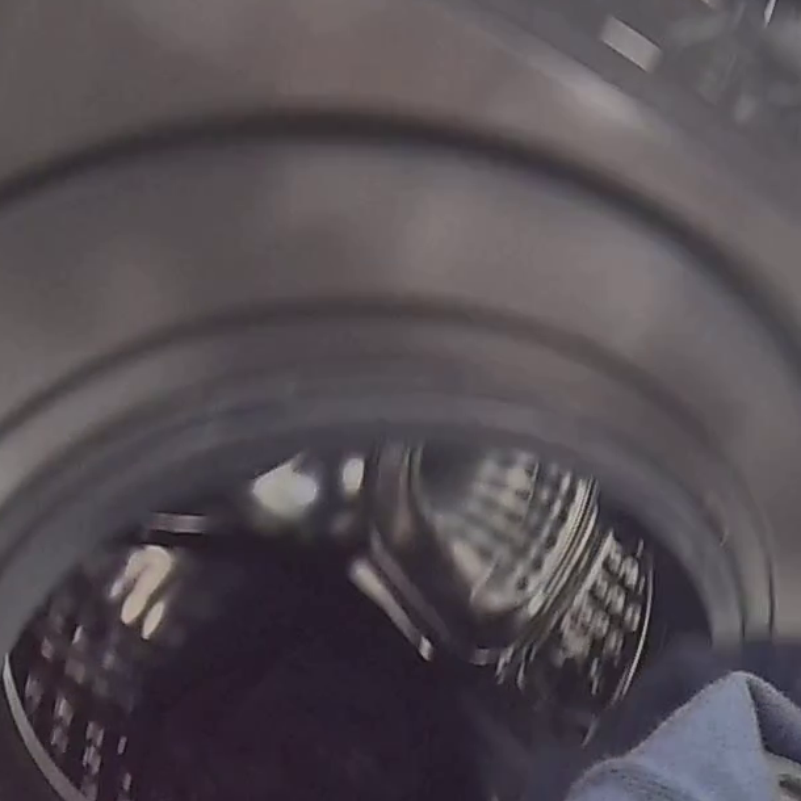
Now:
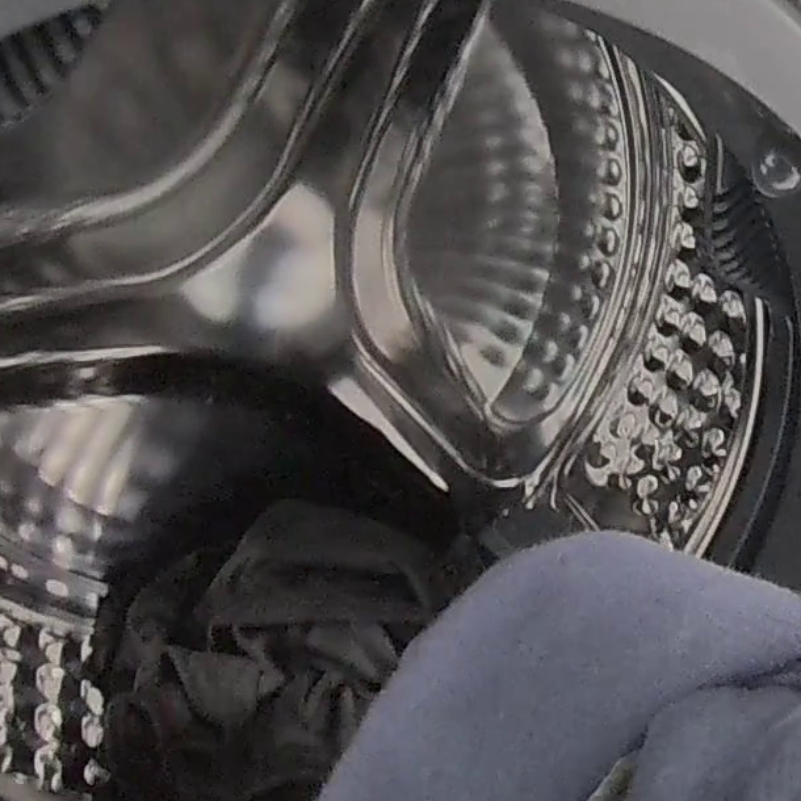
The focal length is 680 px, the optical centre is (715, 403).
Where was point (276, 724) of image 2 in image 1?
out of view
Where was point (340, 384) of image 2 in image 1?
[358, 568]
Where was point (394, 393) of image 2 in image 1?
[400, 578]
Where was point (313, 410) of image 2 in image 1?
[337, 588]
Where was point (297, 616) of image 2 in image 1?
[309, 731]
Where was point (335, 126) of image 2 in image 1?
hidden
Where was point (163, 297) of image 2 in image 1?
[236, 486]
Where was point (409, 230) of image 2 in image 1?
[424, 457]
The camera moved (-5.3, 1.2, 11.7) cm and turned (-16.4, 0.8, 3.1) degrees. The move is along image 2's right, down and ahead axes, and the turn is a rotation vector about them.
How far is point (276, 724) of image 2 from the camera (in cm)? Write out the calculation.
In image 1: out of view, so can't triangulate
Depth ~ 23.4 cm
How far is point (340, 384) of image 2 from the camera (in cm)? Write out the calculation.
In image 1: (358, 568)
Lens distortion: too large to triangulate
Depth ~ 36.4 cm
